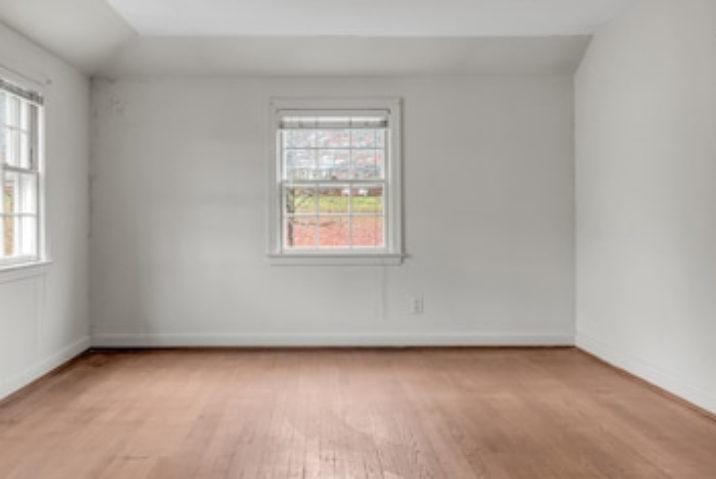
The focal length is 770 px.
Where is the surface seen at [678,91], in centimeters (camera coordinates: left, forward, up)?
(-187, 461, 87)

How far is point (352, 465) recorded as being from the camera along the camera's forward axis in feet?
11.0

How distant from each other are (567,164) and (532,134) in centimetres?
38

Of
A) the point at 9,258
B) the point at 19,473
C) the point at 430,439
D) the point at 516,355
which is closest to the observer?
the point at 19,473

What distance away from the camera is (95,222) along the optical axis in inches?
246

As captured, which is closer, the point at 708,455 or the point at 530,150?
the point at 708,455

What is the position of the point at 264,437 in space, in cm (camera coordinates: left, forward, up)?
(46, 377, -97)

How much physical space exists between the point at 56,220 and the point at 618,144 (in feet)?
13.2

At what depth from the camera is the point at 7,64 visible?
14.8ft

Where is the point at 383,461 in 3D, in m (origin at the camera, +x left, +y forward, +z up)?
(-0.11, 3.41, -0.97)

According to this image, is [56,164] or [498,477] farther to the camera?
[56,164]

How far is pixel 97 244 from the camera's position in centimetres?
626

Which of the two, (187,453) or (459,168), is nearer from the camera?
(187,453)

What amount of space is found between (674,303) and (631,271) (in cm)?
68

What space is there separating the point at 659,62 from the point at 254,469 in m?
3.48

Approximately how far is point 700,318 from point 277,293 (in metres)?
3.27

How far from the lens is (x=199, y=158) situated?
633 centimetres

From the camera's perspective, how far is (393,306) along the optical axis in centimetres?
645

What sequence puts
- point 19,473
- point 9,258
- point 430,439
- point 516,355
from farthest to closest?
point 516,355 → point 9,258 → point 430,439 → point 19,473

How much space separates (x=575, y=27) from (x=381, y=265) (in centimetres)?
236

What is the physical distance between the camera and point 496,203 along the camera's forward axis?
647 cm

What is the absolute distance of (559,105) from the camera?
21.2 ft

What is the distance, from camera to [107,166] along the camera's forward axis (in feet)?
20.5
